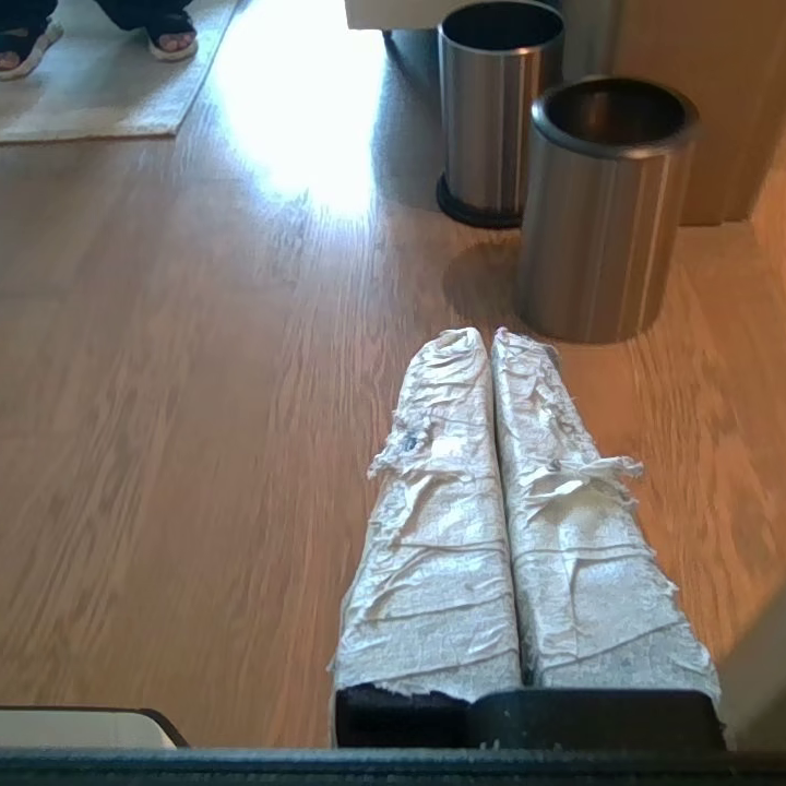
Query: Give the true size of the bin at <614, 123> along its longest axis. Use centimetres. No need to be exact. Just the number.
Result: 36
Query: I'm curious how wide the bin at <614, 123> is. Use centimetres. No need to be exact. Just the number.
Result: 20
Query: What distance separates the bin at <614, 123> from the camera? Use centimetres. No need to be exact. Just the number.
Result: 96
